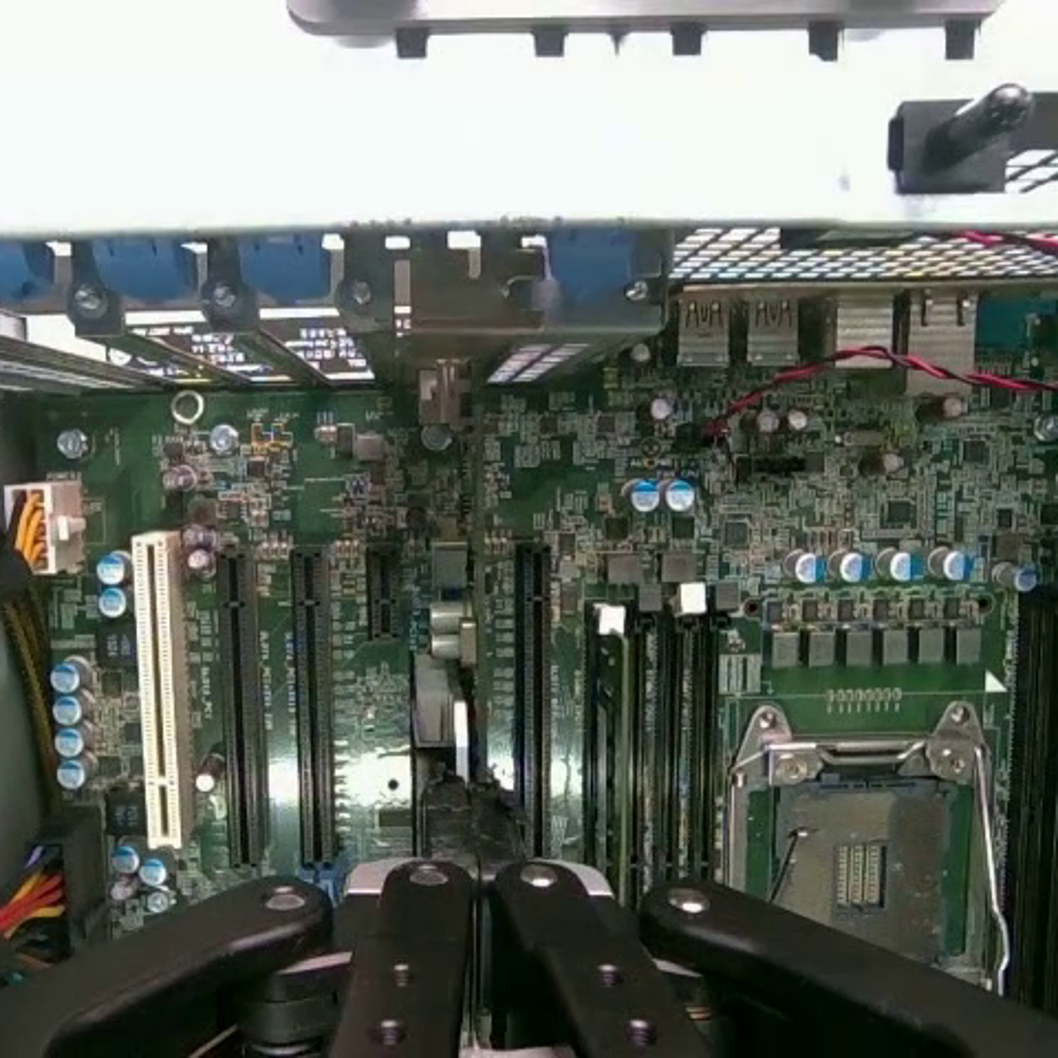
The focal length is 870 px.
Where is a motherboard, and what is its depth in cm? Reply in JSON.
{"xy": [675, 605], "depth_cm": 23.1}
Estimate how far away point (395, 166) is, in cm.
8.6
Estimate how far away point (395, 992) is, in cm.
8.1
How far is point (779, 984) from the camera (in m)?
0.088
